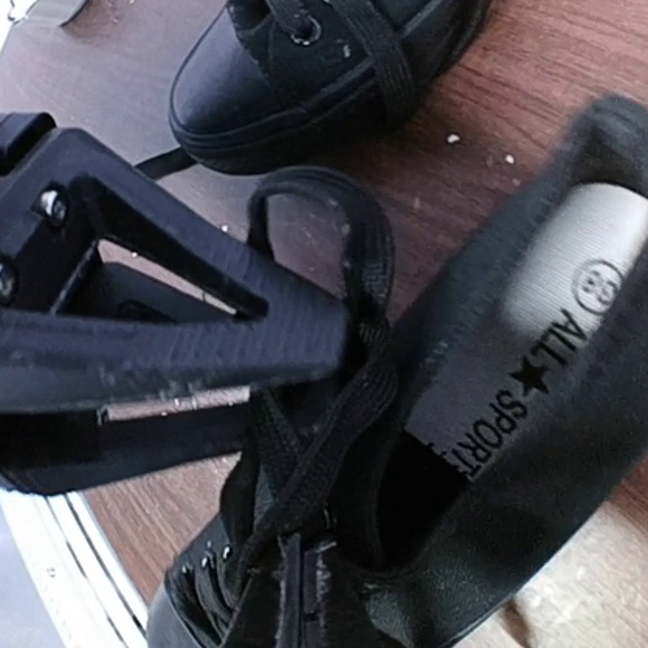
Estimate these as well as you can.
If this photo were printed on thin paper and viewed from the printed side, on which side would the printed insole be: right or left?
right
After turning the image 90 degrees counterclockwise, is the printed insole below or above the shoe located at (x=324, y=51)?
above
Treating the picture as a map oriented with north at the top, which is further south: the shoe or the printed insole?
the printed insole
